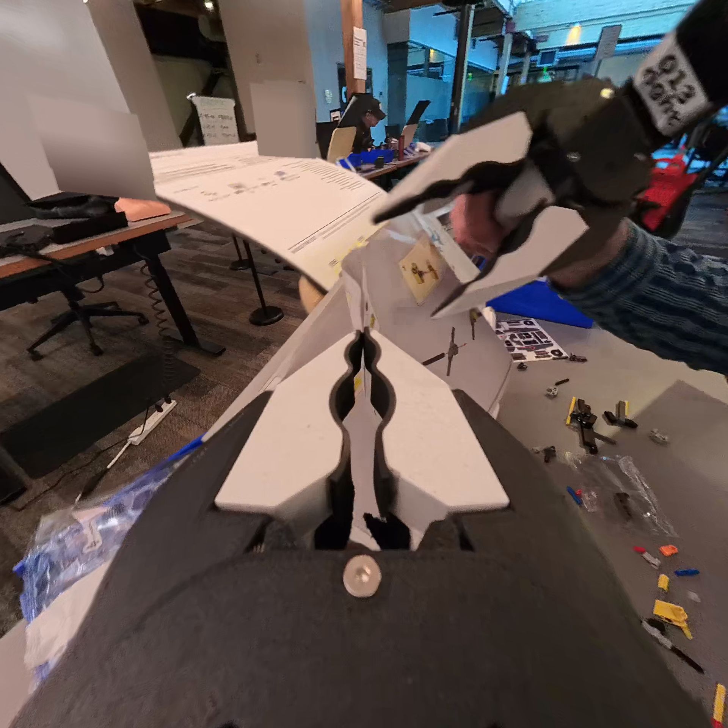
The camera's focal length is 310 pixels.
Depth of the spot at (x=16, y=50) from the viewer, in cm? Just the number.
269.2

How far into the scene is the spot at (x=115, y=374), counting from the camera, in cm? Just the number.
180.1

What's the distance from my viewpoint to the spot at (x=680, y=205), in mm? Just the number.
1721

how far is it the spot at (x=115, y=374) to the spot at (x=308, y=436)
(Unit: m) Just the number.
2.250

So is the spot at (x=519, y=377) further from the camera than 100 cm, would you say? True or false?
false

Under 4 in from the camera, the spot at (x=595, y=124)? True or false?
false

